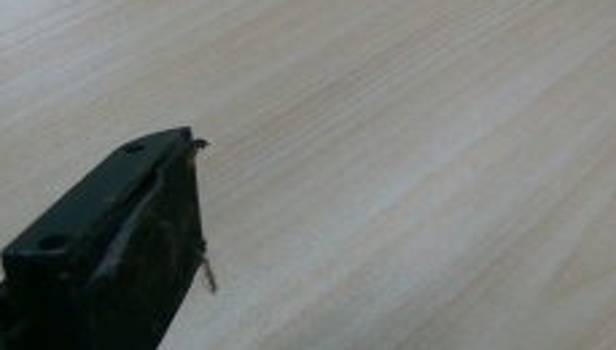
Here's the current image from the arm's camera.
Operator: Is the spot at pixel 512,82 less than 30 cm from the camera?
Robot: Yes
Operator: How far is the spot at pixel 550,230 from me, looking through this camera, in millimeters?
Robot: ~147 mm
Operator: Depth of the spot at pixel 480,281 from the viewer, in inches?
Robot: ~5.6 in
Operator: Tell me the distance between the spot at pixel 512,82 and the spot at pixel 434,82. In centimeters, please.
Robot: ~2.4 cm
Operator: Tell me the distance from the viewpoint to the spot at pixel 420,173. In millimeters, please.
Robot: ~158 mm
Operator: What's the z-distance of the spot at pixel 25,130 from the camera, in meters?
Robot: ~0.171 m
